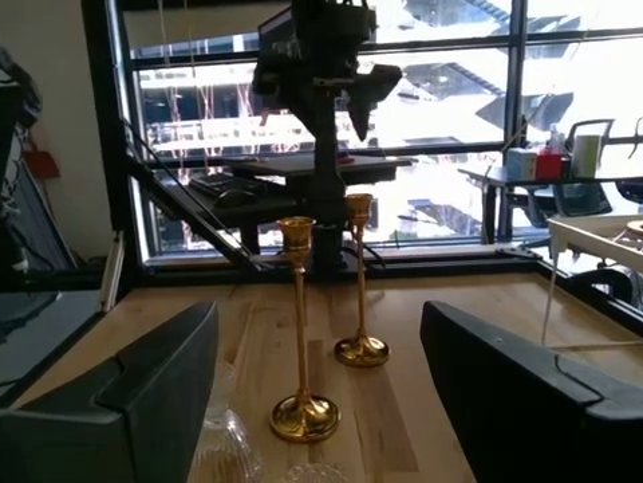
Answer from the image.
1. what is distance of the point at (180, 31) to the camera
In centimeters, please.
334.7 centimeters
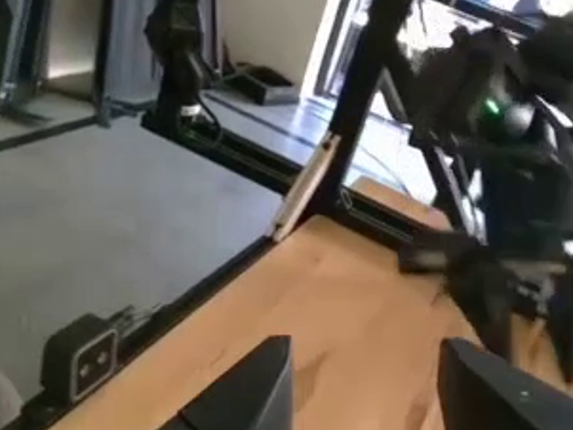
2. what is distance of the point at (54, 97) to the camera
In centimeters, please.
284.7 centimeters
